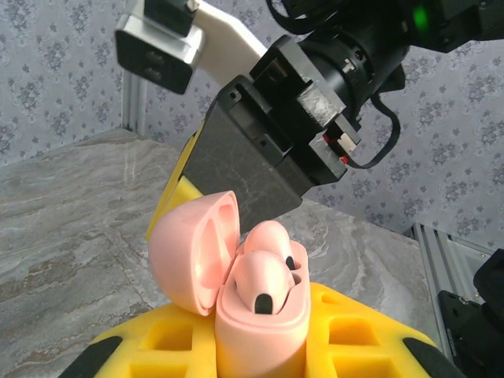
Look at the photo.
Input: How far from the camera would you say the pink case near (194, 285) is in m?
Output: 0.060
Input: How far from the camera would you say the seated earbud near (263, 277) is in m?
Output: 0.061
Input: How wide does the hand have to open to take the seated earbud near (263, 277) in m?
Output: 0.012
